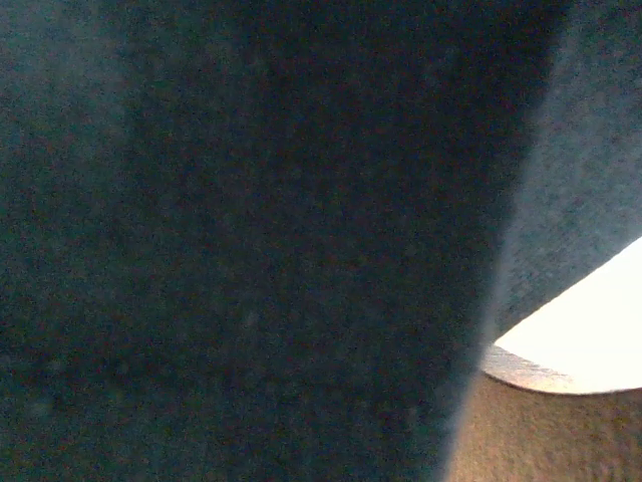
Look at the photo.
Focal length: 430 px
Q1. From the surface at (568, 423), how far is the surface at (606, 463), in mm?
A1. 5 mm

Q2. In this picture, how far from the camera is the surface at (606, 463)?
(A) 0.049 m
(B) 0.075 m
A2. A

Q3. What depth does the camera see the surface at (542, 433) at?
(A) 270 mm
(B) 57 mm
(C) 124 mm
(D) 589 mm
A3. B

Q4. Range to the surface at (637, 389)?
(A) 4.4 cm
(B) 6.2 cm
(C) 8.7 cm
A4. A

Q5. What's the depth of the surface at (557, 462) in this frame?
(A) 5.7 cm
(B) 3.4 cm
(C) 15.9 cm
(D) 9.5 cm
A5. A

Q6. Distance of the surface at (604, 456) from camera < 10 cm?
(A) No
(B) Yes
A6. B

